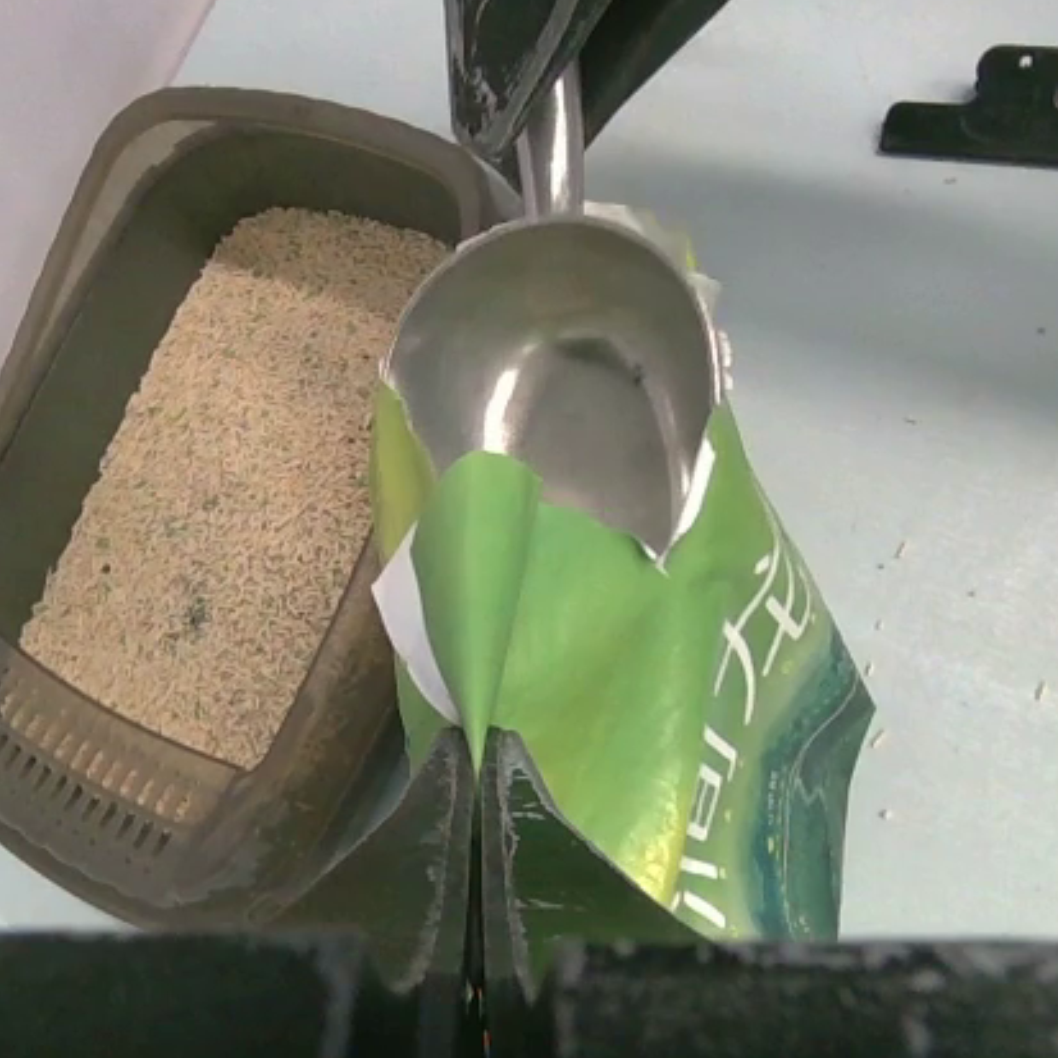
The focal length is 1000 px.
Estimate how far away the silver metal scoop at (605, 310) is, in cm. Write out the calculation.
Actual span ≈ 6.1 cm
Edge pixels: (456, 254), (717, 353)
Apparent span = √((717 − 456)² + (353 − 254)²) = 279 px
Depth = focal length × actual span ÷ apparent span = 1000 × 6.1 ÷ 279 = 21.9 cm
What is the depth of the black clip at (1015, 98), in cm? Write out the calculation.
Actual span ≈ 4.6 cm
Edge pixels: (1011, 162), (1020, 47)
Apparent span = √((1020 − 1011)² + (162 − 47)²) = 115 px
Depth = focal length × actual span ÷ apparent span = 1000 × 4.6 ÷ 115 = 40.0 cm
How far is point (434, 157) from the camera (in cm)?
39.0
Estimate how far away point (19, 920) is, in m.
0.50
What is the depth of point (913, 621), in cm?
39.6
